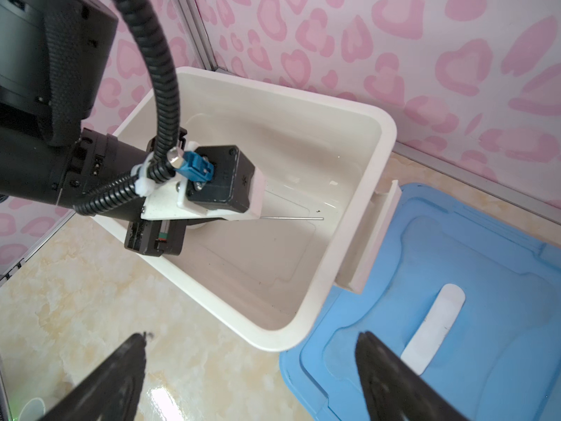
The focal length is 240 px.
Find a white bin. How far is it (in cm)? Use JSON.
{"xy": [259, 271], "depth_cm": 36.9}
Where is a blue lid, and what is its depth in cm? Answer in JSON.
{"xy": [507, 369], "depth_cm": 24.9}
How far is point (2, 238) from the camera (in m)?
0.527
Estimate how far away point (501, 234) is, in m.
0.301
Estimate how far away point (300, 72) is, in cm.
47.4
